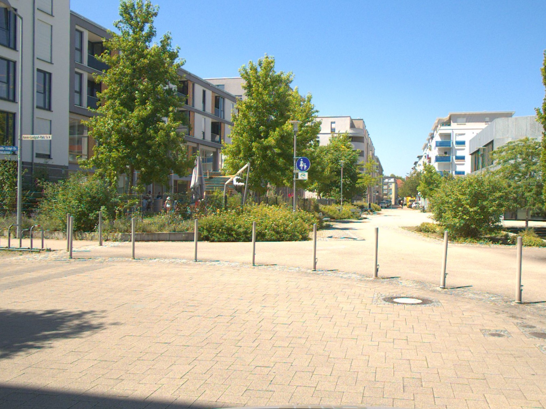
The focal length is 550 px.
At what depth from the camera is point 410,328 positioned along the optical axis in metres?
6.60

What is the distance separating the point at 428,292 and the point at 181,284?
4306 millimetres

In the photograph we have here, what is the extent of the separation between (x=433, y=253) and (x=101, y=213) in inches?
383

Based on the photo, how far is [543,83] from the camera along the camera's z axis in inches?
585

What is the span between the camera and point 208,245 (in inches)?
672

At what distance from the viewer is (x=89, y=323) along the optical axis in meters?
6.96

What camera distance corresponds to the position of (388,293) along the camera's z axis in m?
8.96

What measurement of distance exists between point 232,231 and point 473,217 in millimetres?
9395

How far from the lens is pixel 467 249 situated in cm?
1721

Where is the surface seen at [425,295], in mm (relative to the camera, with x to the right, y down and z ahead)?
(2467, 1411, 8866)

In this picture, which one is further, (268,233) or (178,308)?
(268,233)

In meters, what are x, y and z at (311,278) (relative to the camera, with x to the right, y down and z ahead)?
(0.75, 1.38, 10.72)

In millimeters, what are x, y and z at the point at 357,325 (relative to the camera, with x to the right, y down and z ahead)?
(1029, 1416, 6719)

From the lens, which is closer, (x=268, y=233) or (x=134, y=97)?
(x=268, y=233)

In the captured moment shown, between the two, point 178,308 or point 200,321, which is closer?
point 200,321

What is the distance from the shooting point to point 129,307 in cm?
782

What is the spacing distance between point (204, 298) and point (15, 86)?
28.4 meters

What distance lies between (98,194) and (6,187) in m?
4.78

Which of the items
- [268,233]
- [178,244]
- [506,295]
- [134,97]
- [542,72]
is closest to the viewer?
[506,295]

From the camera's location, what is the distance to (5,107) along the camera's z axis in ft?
103

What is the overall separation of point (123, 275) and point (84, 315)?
3.40 metres

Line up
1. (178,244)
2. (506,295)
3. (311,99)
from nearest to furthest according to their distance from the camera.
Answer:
(506,295) → (178,244) → (311,99)

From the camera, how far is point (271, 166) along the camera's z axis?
31.1m
